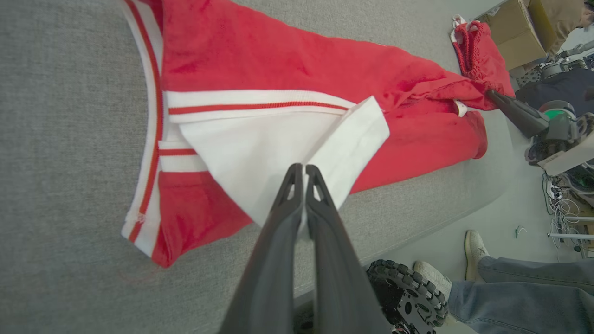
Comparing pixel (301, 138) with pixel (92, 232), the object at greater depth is pixel (301, 138).
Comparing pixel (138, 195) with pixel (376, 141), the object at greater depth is pixel (376, 141).
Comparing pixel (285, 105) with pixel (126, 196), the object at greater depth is pixel (285, 105).
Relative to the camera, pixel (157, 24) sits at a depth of 5 in.
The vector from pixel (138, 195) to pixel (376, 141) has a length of 7 in.
